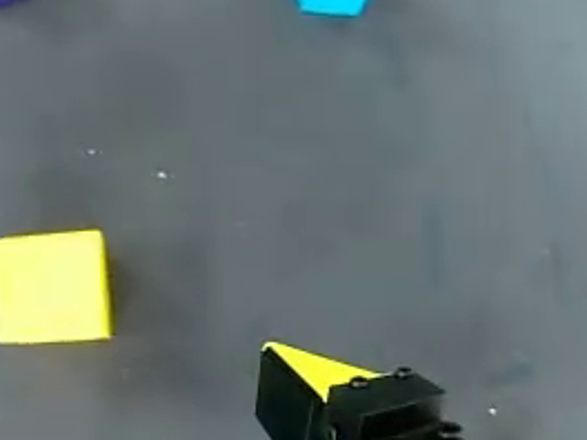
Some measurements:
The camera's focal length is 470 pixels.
From where the camera stands, is the yellow cube at (50, 285) or the spot at pixel (250, 10) closer? the yellow cube at (50, 285)
Distance of the spot at pixel (25, 258) from the lens? approx. 11.2 centimetres
How far does the spot at pixel (74, 63) sit from the yellow cube at (50, 285)? approx. 9.8 centimetres
